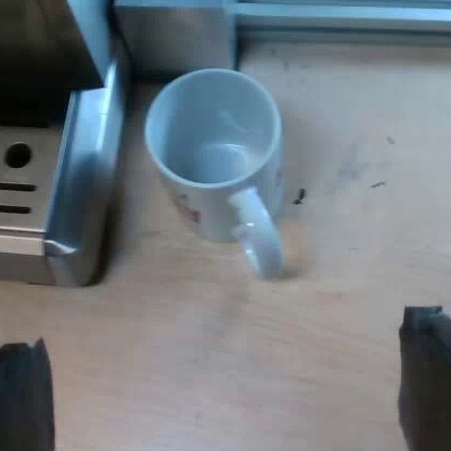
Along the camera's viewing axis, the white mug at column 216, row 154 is 479 mm out.
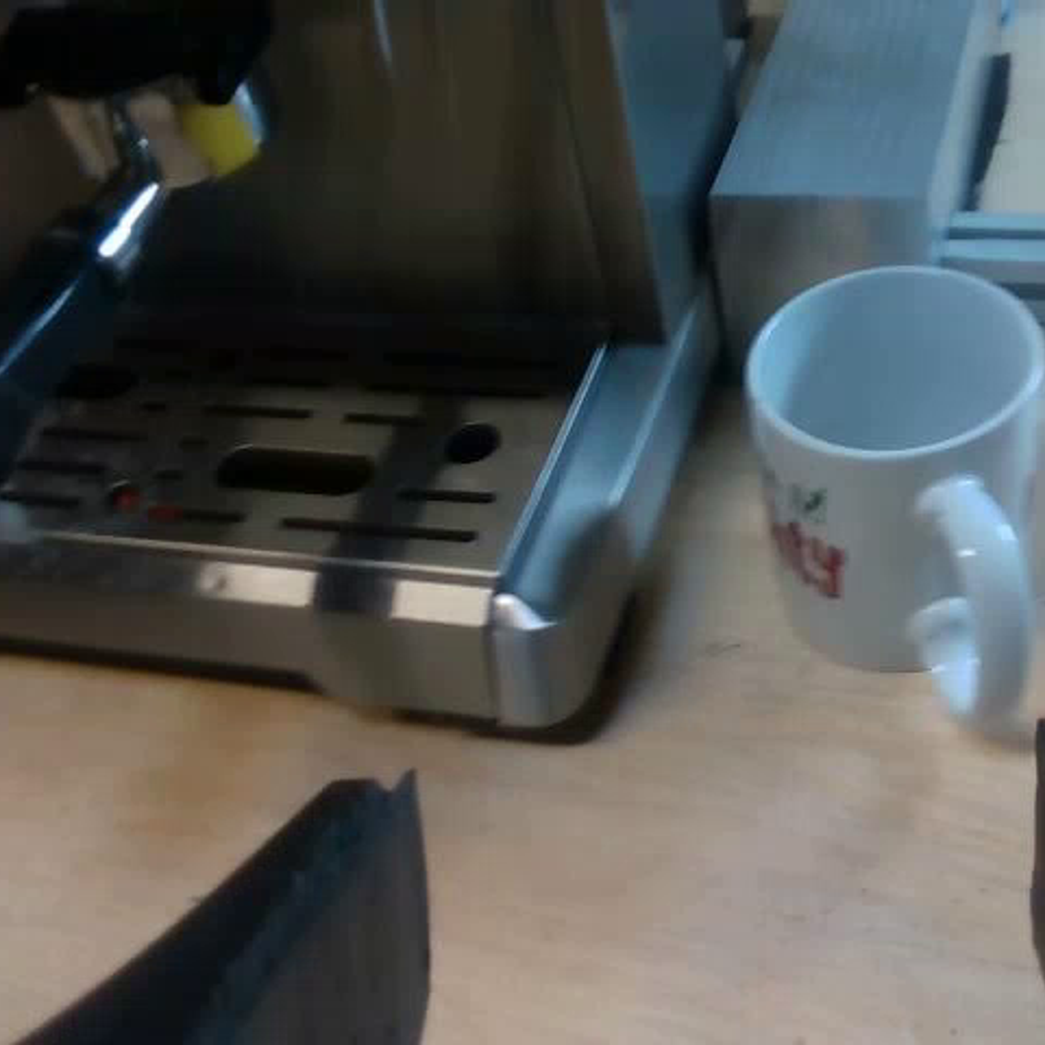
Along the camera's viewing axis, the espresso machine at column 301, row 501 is 419 mm out.
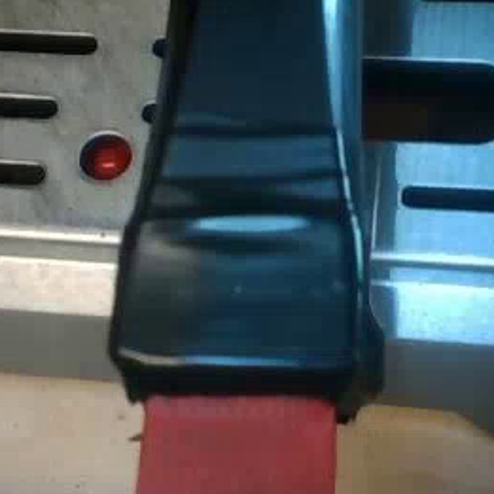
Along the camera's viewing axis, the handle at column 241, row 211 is 117 mm out.
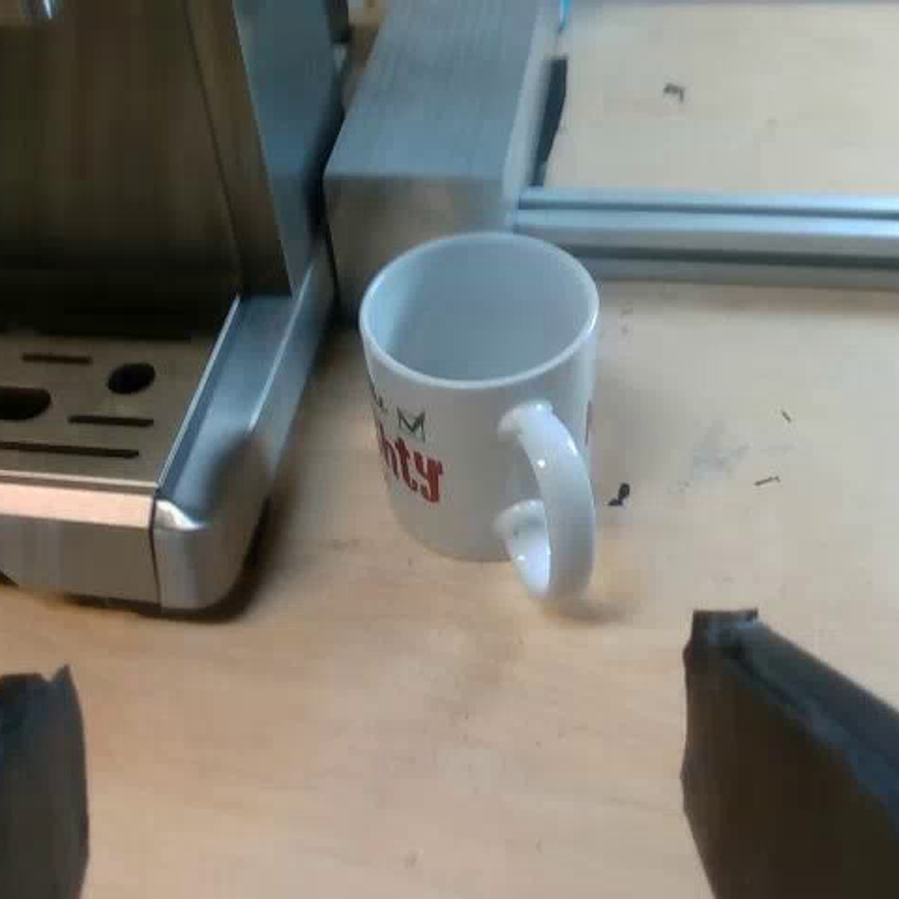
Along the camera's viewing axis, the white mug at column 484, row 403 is 369 mm out.
